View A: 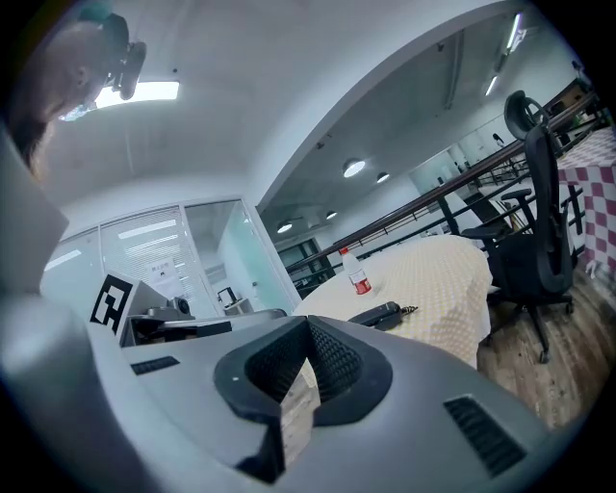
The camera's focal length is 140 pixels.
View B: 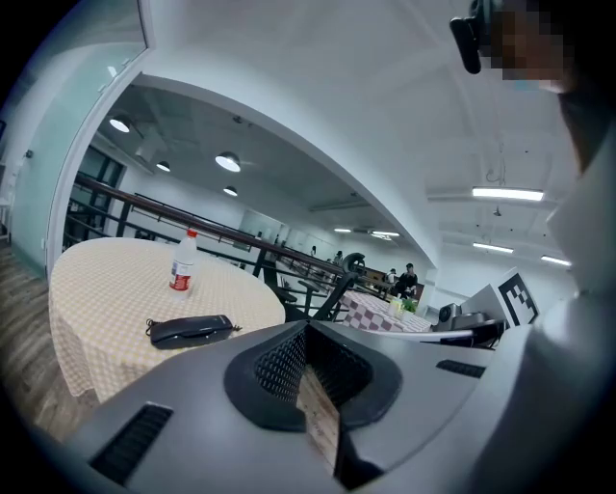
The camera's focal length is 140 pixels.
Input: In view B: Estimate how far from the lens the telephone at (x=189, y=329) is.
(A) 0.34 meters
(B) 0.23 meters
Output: (B)
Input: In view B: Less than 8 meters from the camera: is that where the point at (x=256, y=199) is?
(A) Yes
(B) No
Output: (A)
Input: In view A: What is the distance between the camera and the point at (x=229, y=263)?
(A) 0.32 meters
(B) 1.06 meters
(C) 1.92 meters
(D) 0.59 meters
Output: (C)
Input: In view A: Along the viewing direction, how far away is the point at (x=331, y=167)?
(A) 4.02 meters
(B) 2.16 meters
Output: (A)
